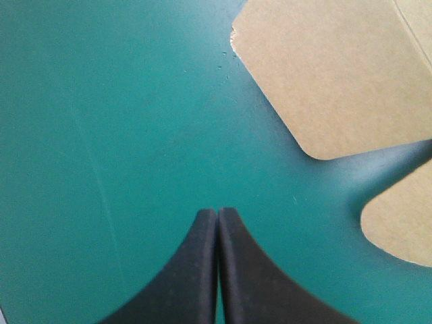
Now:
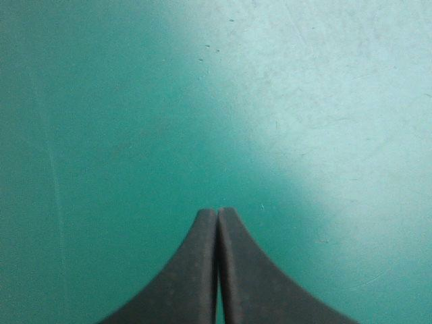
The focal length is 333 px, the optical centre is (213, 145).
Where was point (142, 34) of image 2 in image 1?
[162, 47]
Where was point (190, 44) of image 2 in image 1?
[208, 52]
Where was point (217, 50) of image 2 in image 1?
[234, 56]
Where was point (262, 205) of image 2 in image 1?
[294, 197]
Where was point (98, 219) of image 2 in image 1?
[145, 222]
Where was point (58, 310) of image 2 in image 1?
[121, 305]
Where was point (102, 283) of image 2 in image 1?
hidden
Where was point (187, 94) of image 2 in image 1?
[211, 100]
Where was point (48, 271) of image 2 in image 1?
[108, 271]
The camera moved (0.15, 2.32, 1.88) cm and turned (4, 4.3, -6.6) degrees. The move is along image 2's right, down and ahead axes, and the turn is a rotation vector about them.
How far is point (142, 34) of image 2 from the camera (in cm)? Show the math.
In image 1: (162, 47)
Lens distortion: small
Corrected for the turn = (162, 47) rotated by (-4, -4.3, 6.6) degrees = (148, 64)
Parallax in y = 64 - 34 = 30 px
Pixels from centre = 64 - 145 = -81 px
Depth = (focal length · move down - pixels from centre · move ahead) / parallax = (333 · 2.32 - (-81) · 1.88) / 30 = (772.56 - (-152.28)) / 30 = 924.84 / 30 = 30.8 cm
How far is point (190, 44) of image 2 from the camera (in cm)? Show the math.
In image 1: (208, 52)
Lens distortion: small
Corrected for the turn = (208, 52) rotated by (-4, -4.3, 6.6) degrees = (193, 75)
Parallax in y = 75 - 44 = 31 px
Pixels from centre = 75 - 145 = -70 px
Depth = (focal length · move down - pixels from centre · move ahead) / parallax = (333 · 2.32 - (-70) · 1.88) / 31 = (772.56 - (-131.6)) / 31 = 904.16 / 31 = 29.2 cm
